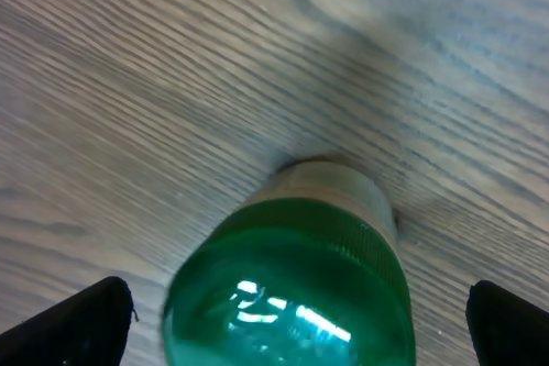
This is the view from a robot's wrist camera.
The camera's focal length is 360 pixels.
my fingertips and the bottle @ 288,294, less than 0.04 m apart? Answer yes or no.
Yes.

